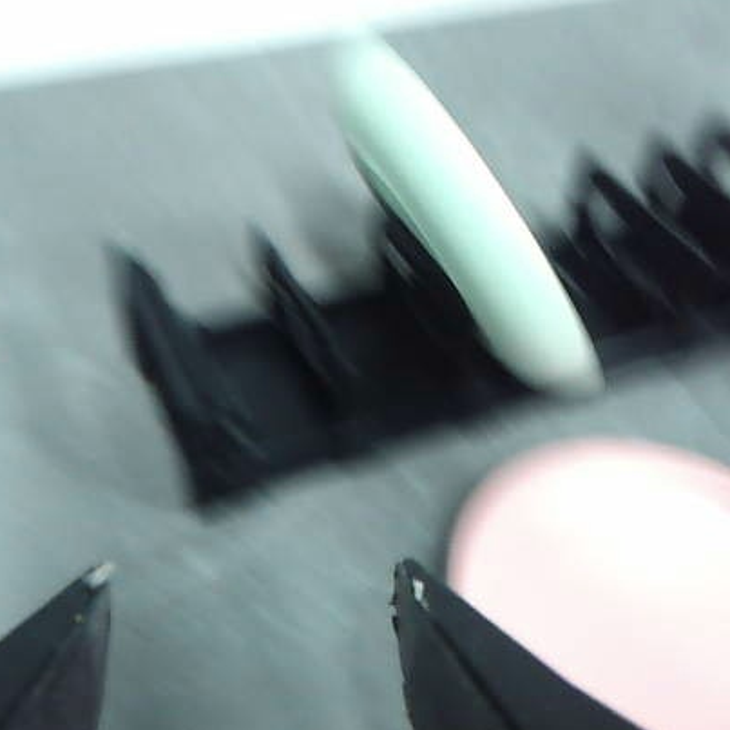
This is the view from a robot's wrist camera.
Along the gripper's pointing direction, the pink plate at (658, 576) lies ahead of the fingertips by 23 centimeters.
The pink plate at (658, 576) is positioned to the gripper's right.
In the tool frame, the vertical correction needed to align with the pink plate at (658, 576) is 15 centimeters down.
